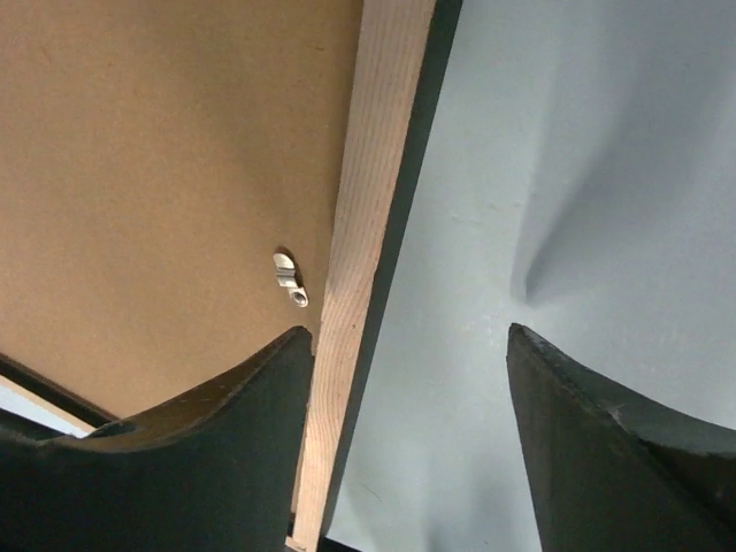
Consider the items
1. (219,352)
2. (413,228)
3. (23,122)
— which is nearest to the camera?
(413,228)

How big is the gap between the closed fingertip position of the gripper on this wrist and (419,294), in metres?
0.024

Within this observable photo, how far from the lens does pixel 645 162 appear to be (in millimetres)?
113

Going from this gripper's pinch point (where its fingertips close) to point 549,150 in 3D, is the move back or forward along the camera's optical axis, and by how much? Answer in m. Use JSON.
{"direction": "back", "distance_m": 0.027}

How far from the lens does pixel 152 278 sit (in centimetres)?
22.3

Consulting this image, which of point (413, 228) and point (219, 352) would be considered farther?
point (219, 352)

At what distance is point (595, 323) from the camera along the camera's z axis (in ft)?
0.473

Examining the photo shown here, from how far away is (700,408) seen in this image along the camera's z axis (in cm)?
14.4

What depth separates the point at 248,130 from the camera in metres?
0.156

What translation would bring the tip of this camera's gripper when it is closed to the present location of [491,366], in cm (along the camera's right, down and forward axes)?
(3.2, 1.4, 2.4)

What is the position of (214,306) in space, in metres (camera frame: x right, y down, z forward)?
(-0.064, 0.013, 0.216)

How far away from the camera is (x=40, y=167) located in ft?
0.689

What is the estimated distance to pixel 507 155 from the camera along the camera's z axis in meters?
0.128

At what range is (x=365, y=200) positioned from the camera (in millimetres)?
151

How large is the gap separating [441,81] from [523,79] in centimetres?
2.1

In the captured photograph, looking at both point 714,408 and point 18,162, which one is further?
point 18,162

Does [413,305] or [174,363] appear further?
[174,363]

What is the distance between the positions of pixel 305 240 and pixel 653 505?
0.135 m

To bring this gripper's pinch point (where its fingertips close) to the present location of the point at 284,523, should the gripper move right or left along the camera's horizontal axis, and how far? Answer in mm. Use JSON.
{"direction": "left", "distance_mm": 32}

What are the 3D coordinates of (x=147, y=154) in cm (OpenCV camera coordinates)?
(-7.6, -4.2, 17.9)

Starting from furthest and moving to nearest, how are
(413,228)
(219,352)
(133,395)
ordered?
1. (133,395)
2. (219,352)
3. (413,228)

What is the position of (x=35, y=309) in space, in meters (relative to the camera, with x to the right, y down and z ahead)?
(-0.184, 0.019, 0.290)

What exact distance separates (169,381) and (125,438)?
221mm

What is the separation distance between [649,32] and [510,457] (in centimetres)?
16.0

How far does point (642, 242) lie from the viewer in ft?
0.406

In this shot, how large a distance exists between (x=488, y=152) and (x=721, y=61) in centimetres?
5.4

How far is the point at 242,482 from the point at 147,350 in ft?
0.642
